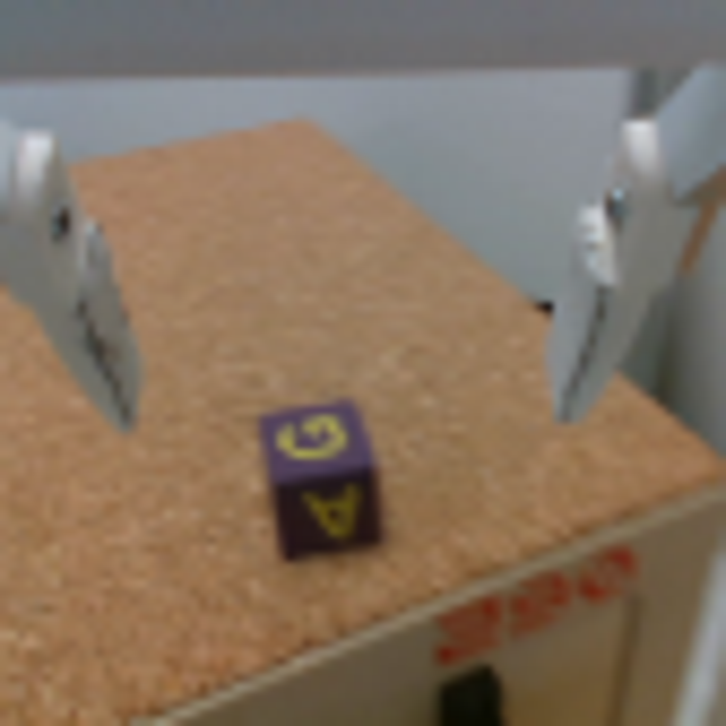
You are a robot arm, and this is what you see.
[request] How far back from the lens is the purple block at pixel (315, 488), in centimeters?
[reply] The camera is 28.2 cm from the purple block at pixel (315, 488).
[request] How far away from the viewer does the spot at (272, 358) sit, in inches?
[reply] Approximately 15.4 in.
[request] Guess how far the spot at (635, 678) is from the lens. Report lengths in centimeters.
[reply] Roughly 37.0 cm.
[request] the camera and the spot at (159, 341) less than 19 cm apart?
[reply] no
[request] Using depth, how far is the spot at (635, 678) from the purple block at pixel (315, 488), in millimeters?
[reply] It comes to 175 mm.
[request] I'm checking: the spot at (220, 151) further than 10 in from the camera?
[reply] yes
